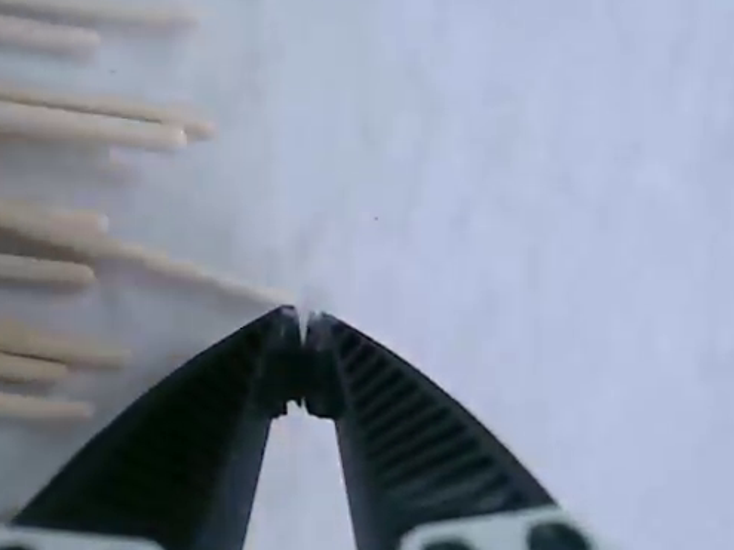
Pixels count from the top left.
Prompt: please estimate depth for point (83, 263)
Use centimeters. Number only.
Response: 13.3

Prompt: Depth of point (353, 11) from the viewer in centimeters? Number only.
Response: 15.4

Prompt: How far does the camera sit from point (558, 258) in centimeters? Number only.
Response: 16.6

Prompt: Please compute the straight-line distance between point (665, 168) and point (558, 258). Use centimeters. Number only.
Response: 4.0

Prompt: Need depth of point (111, 325) from the camera. Use centimeters. Number only.
Response: 13.4

Prompt: How far are point (111, 325) and point (83, 263) from each other in centimeters? Number only.
Response: 1.4

Prompt: Compare the depth of point (665, 168) and point (278, 51); which is closer to the camera?
Response: point (278, 51)

